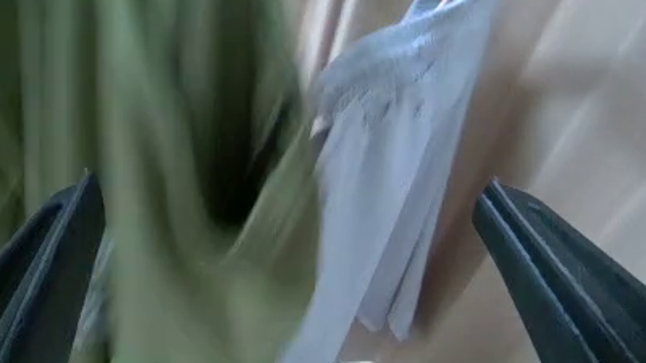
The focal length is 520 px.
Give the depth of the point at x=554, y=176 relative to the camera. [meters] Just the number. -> 0.672
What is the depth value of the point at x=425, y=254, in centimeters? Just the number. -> 84.4
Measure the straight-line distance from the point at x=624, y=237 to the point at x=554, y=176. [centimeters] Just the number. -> 10.5
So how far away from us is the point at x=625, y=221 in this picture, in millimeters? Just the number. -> 649
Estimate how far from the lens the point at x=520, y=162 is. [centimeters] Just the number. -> 68.7
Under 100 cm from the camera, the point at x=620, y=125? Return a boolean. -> true
